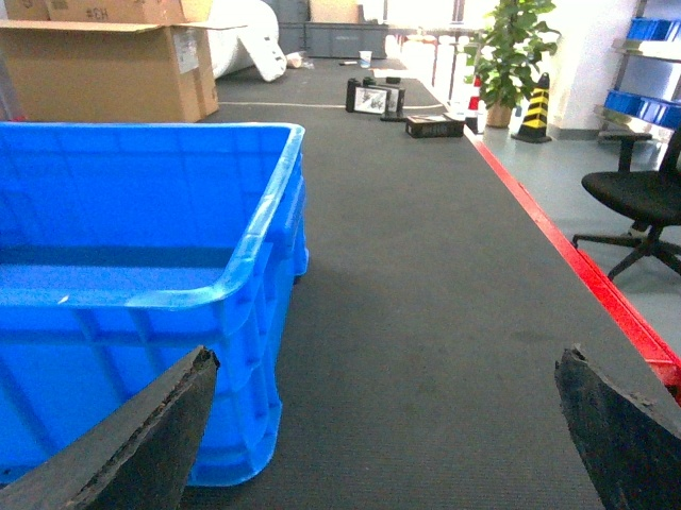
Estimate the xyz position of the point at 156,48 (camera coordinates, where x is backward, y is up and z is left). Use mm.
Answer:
(-1034, 529, 468)

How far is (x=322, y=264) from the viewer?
55.7cm

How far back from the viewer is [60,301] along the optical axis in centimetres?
19.9

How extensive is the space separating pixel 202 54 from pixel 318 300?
3.410ft

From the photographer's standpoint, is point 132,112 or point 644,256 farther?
point 644,256

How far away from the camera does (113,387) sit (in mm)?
239

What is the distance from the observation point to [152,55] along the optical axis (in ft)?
3.42

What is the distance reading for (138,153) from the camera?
1.586 ft

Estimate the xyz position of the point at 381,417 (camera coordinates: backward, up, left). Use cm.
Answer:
(-35.1, -12.7, -2.7)

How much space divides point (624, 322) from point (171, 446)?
20.64 inches

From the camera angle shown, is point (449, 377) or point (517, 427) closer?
point (517, 427)

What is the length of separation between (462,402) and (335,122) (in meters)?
1.04

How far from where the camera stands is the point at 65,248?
54.8 centimetres

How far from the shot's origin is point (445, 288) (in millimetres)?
517

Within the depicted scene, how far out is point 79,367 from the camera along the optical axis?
23.3cm

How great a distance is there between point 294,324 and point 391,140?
766 millimetres
